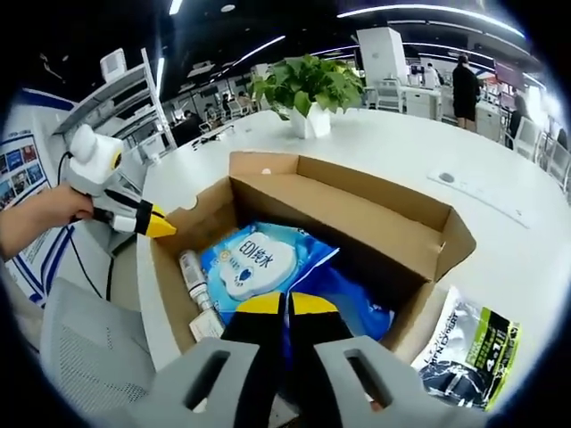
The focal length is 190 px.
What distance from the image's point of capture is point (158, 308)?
209 millimetres

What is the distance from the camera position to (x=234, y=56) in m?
4.202

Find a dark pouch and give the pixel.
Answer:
(468,352)

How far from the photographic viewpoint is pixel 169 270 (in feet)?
0.637

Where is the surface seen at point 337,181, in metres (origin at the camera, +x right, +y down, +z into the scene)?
(0.088, -0.051, 0.311)

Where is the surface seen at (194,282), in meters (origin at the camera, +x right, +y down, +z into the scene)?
(-0.115, 0.090, 0.205)

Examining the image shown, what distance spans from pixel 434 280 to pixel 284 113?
67.4 centimetres

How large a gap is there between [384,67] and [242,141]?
5.068 meters

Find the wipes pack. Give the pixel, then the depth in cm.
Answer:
[258,262], 15.9 cm

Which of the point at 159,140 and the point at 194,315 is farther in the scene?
the point at 159,140

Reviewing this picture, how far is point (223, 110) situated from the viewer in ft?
17.211

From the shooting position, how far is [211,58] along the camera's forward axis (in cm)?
378.9

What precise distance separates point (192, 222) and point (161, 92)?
663.0 centimetres

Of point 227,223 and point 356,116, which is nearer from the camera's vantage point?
point 227,223

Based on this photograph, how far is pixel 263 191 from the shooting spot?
0.716 feet

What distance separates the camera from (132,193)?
0.701ft

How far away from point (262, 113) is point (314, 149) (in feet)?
3.755

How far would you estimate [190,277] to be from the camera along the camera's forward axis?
21.3 centimetres

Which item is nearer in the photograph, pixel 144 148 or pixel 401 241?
pixel 401 241
